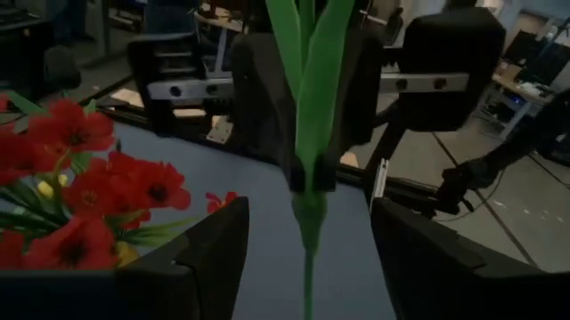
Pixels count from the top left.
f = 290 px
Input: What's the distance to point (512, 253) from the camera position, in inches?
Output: Its depth is about 90.4 inches.
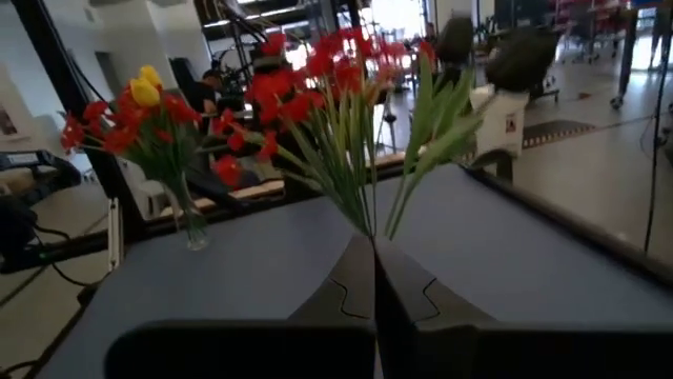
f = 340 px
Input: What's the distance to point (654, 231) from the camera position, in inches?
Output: Its depth is about 66.3 inches.
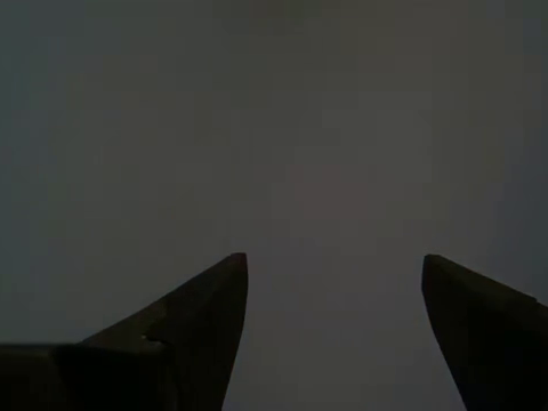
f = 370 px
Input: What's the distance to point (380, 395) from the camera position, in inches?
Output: Its depth is about 10.7 inches.
